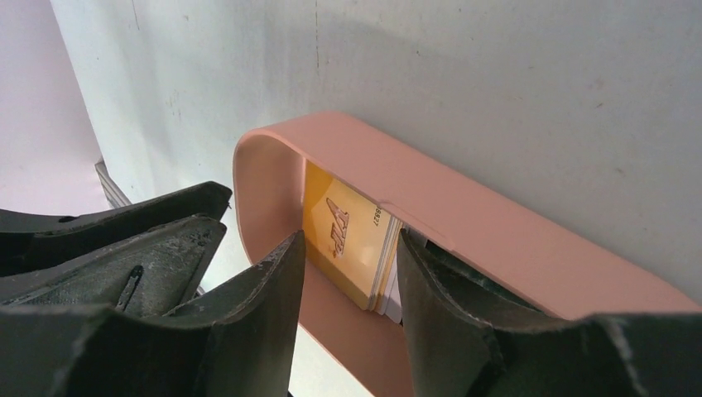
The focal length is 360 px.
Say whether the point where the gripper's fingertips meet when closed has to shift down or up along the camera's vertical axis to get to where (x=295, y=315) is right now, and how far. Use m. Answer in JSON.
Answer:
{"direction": "down", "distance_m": 0.023}

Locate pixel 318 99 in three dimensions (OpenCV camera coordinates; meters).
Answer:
(-0.017, -0.048, 0.172)

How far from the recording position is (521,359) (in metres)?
0.05

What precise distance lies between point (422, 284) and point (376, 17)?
98 millimetres

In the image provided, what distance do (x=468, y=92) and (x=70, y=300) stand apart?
0.17 m

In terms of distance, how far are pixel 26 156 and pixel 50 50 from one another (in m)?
0.17

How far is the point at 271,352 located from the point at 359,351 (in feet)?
0.30

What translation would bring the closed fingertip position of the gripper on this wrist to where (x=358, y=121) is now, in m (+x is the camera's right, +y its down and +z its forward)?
(0.004, -0.049, 0.001)

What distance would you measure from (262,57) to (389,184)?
12.0cm

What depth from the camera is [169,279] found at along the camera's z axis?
0.15m

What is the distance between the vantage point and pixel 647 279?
0.315 ft

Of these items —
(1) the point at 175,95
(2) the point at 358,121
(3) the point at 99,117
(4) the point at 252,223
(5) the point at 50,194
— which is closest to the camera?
(2) the point at 358,121

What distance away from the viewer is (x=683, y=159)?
0.292 ft

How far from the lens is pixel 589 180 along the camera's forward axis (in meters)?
0.10

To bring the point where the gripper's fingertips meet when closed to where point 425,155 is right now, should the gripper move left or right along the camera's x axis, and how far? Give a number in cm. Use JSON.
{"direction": "right", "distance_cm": 2.8}

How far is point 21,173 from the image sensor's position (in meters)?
0.54

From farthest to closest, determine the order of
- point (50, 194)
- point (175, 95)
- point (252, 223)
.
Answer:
point (50, 194)
point (175, 95)
point (252, 223)

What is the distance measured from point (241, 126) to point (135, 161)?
0.939ft

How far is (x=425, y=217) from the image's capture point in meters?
0.10

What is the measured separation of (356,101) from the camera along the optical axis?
15.6 cm

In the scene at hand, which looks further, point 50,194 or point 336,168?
point 50,194

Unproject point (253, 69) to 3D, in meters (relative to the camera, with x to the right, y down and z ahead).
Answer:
(-0.056, -0.072, 0.198)

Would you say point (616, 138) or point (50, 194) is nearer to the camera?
point (616, 138)

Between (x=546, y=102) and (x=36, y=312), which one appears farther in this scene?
(x=546, y=102)

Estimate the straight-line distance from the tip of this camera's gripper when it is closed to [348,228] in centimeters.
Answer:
1.6

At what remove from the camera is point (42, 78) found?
493 millimetres

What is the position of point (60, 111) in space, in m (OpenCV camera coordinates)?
(-0.441, -0.131, 0.529)
